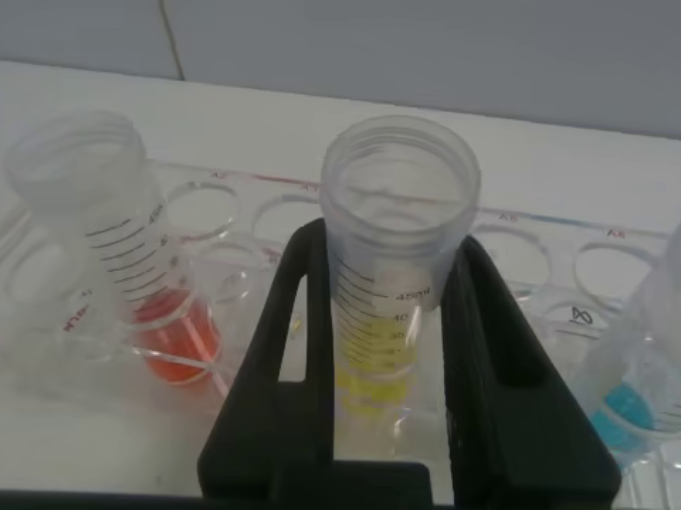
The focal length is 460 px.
**Measure the straight-line distance from the surface at column 283, row 204 to the orange-red tube at column 122, row 255. [m] Return JSON.**
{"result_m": 0.160}

**what is distance between the surface at column 369, row 337 and the surface at column 260, row 482
[m] Return JSON.**
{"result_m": 0.066}

**How far is the orange-red tube at column 122, row 255 from where the picture was taken? [m] Return JSON.**
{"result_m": 0.119}

**How far away from the viewer does the surface at column 260, row 482 sit? [m] Return JSON.**
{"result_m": 0.068}

**Range to the surface at column 219, row 455? [m] Return JSON.**
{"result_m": 0.071}

**depth from camera for the surface at column 132, row 320
[m] Return JSON.**
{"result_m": 0.142}

**Need the farther of the surface at column 161, row 452 and the surface at column 369, row 337 from the camera. Return JSON.**
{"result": "surface at column 161, row 452"}

**How far into the scene is the surface at column 87, row 155, counting from the camera? [m] Return JSON.**
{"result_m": 0.115}

